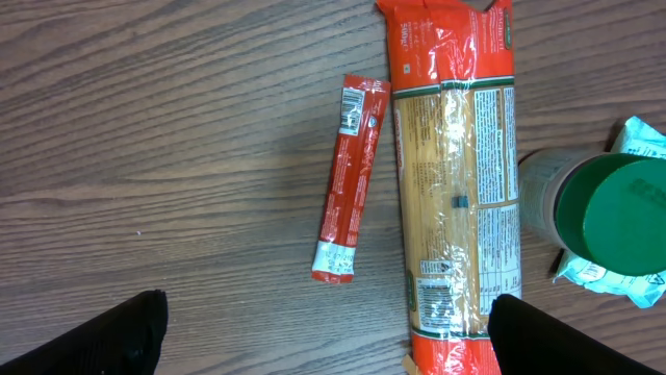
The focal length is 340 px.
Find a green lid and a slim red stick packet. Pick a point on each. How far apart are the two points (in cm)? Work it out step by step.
Green lid: at (611, 207), depth ≈ 17.8 cm
Slim red stick packet: at (366, 92), depth ≈ 24.1 cm
Offset in the image plane ≈ 14.6 cm
Depth offset = 24.1 - 17.8 = 6.3 cm
Straight-line distance = sqrt(offset in the image plane^2 + depth offset^2) = sqrt(14.6^2 + 6.3^2) = 15.9 cm
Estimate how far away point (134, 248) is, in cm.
26.9
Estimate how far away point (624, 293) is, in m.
0.26
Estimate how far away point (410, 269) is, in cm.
25.4
